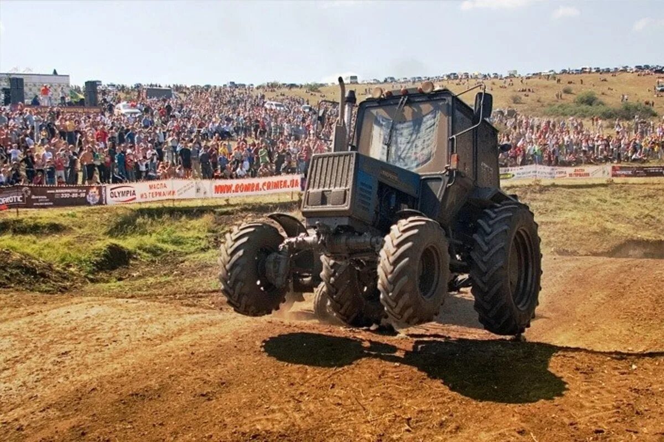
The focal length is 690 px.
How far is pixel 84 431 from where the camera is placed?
607cm

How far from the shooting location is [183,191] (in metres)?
22.0

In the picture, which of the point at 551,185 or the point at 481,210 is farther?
the point at 551,185

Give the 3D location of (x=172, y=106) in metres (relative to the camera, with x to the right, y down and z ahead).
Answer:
(-8.61, -6.16, 37.12)

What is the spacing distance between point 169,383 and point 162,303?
4.38m

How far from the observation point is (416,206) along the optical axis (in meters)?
9.01

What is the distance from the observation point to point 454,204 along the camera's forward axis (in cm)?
912

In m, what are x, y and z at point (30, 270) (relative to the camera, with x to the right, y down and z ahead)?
(-5.67, 0.93, 12.93)

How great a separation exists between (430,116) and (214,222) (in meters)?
12.7

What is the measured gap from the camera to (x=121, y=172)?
22469 millimetres

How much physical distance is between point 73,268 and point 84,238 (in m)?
2.33

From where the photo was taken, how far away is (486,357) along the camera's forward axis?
25.4 feet

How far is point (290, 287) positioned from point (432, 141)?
277cm

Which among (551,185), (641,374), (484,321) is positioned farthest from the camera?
(551,185)

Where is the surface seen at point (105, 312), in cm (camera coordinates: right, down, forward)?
(-329, 134, 998)

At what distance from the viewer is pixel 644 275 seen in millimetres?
14211

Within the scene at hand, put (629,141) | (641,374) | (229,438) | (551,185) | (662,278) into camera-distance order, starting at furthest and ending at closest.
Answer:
(629,141), (551,185), (662,278), (641,374), (229,438)

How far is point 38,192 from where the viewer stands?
18844 mm

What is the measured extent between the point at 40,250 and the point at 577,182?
23.6m

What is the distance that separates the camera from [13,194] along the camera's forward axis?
60.1 ft

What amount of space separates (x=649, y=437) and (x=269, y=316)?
7061 mm

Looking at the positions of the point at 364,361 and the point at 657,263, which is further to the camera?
the point at 657,263

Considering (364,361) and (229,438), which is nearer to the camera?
(229,438)
